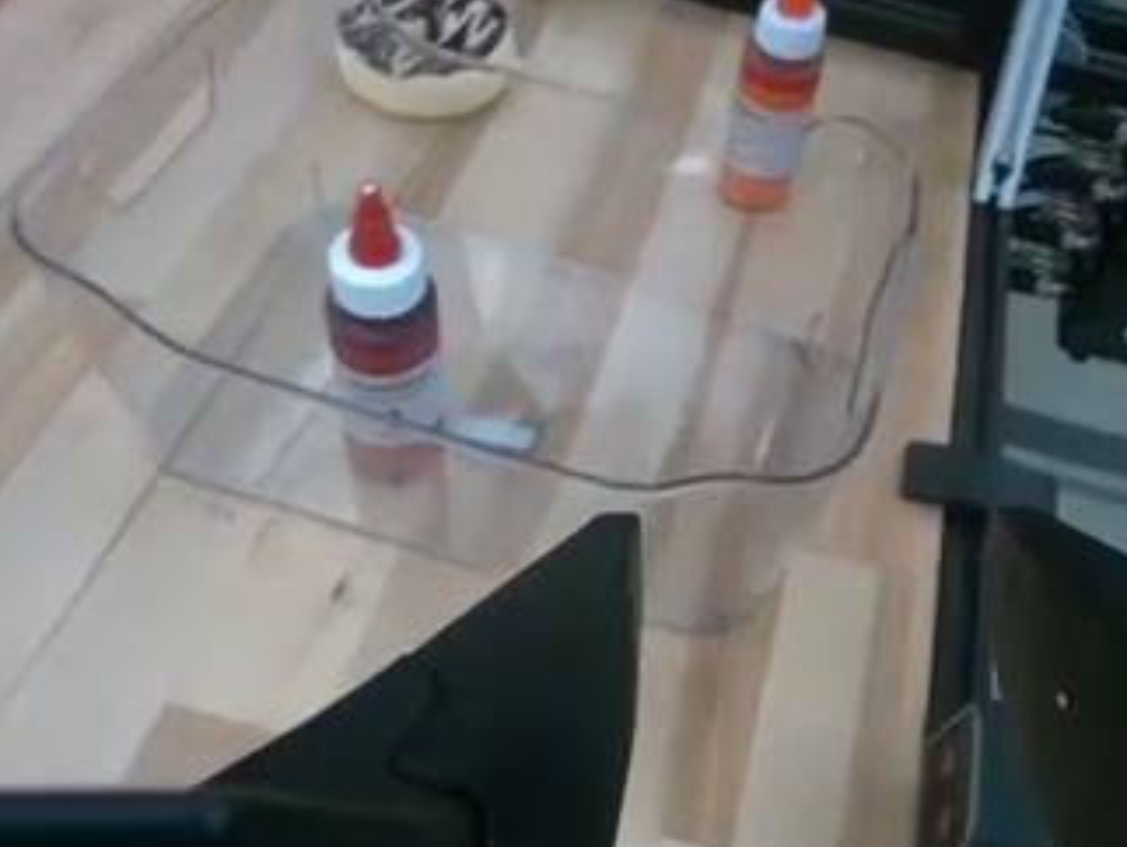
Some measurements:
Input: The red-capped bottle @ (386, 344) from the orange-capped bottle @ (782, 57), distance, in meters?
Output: 0.215 m
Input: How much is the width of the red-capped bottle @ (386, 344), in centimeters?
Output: 3.3 cm
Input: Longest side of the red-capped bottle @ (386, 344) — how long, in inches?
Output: 3.5 in
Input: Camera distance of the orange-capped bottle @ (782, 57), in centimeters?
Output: 47.0 cm
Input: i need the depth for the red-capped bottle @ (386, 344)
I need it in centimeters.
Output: 34.6 cm
